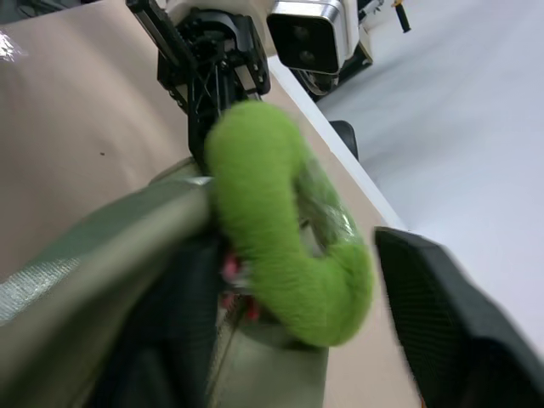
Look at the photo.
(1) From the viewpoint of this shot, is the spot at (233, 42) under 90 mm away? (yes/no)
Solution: No.
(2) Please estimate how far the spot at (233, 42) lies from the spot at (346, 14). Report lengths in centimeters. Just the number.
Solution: 6.2
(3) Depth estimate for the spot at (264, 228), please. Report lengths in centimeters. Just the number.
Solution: 8.7
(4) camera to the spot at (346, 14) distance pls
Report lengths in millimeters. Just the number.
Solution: 178
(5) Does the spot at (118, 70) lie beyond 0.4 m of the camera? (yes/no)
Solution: No.
